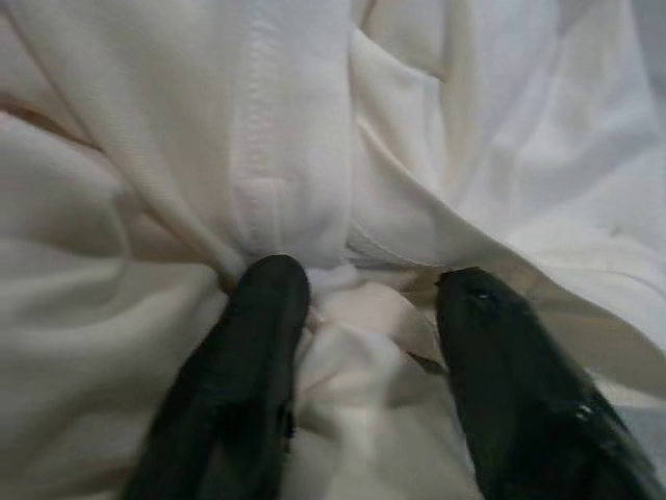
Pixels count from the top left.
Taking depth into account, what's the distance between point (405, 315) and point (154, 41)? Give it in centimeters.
7.8 centimetres

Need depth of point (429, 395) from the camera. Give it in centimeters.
9.7 centimetres

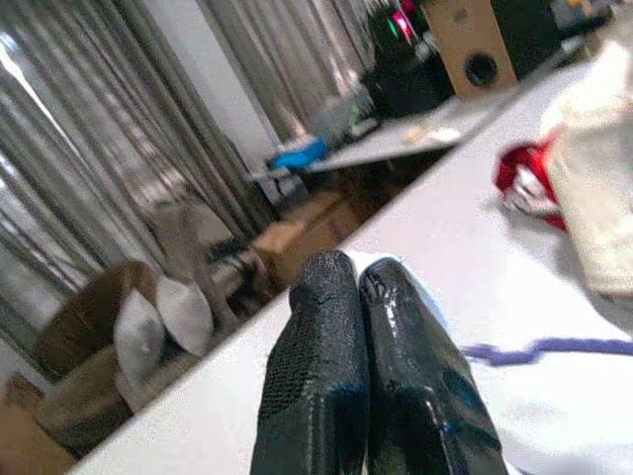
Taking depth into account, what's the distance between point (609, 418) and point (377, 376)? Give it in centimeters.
35.1 centimetres

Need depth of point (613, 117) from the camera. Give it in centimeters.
41.4 centimetres

